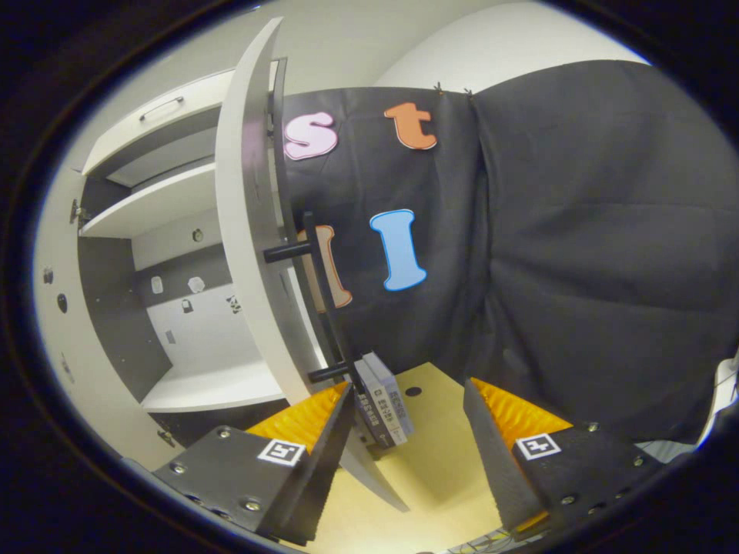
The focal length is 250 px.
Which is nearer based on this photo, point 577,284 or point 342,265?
point 577,284

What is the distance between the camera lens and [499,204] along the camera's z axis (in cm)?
84.5

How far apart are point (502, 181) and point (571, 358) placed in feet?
2.75

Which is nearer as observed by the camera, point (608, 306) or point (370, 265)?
point (608, 306)

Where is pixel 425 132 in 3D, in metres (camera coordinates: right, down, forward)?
(0.202, -0.670, 0.823)

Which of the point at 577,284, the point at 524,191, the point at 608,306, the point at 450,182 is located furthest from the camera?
the point at 450,182

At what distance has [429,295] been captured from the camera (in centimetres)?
96.8

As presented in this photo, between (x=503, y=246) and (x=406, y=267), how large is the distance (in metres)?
0.41

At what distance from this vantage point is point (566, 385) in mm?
679

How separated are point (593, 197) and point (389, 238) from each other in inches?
28.60

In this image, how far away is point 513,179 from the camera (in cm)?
74.7

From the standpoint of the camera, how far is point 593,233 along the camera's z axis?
0.49 metres

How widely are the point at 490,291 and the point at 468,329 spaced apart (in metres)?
0.23

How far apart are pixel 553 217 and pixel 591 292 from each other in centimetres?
30.8

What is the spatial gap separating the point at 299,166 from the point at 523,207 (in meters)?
0.82

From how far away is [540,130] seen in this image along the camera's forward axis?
0.55m

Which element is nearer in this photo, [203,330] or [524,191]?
[203,330]

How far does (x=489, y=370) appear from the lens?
1.14 meters

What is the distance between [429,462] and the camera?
18.32 inches

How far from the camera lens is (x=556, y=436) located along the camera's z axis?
50 millimetres

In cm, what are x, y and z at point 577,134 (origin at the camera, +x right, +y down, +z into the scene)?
(60.6, -51.6, 41.9)

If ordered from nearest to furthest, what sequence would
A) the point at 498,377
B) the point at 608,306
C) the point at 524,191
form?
the point at 608,306 < the point at 524,191 < the point at 498,377

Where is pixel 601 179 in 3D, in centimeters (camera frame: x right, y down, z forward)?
(64.1, -33.1, 40.8)
